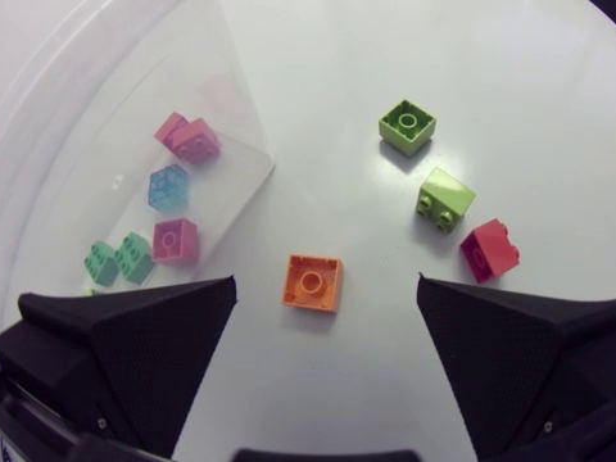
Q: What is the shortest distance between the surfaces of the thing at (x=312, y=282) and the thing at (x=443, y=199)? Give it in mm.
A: 60
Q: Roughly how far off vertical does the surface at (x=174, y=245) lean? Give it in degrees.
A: 4
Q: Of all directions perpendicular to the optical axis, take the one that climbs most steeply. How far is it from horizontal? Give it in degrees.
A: 23
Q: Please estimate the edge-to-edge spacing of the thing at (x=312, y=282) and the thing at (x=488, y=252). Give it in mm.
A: 80
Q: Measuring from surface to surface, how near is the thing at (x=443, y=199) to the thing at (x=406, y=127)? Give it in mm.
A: 30
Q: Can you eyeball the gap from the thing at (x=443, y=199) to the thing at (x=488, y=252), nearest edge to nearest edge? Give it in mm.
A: 11
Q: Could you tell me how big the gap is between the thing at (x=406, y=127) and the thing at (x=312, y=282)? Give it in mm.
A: 92
